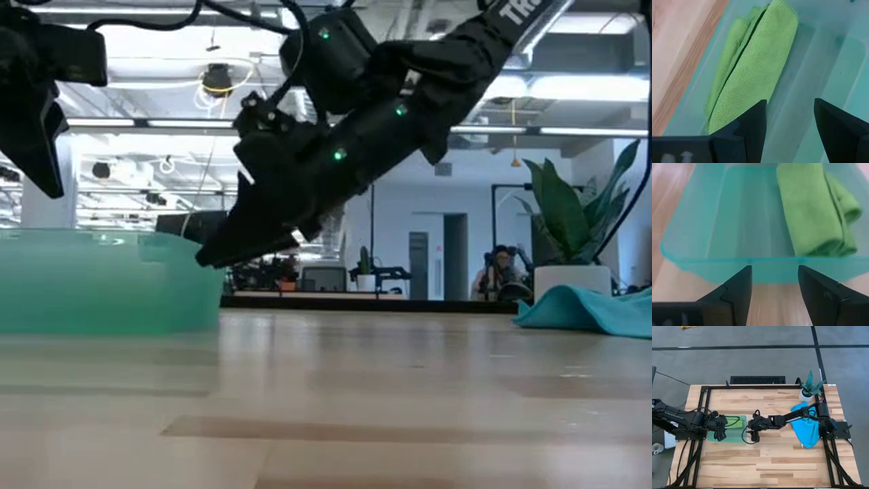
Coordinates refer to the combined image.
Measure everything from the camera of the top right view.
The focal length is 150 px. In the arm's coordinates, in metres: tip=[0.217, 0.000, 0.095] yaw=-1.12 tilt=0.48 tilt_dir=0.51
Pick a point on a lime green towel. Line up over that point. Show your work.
Lime green towel: at (750, 63)
Spot straight below the gripper: (785, 102)
Offset right in the image ~ -0.038 m
Offset up in the image ~ 0.043 m
Image right, in the arm's axes = (cos(yaw), sin(yaw)) = (cos(-1.12), sin(-1.12)) = (0.436, -0.900)
Image up, in the arm's axes = (-sin(yaw), cos(yaw)) = (0.900, 0.436)
Move = offset right * image right + offset up * image up = -0.038 * (0.436, -0.900) + 0.043 * (0.900, 0.436) = (0.022, 0.053) m
Goal = tip + move = (0.217, 0.000) + (0.022, 0.053) = (0.239, 0.053) m
Distance to move = sqrt(0.022**2 + 0.053**2) = 0.057 m
Lined up before moving (within 0.02 m)? 0.057 >= 0.02, so no
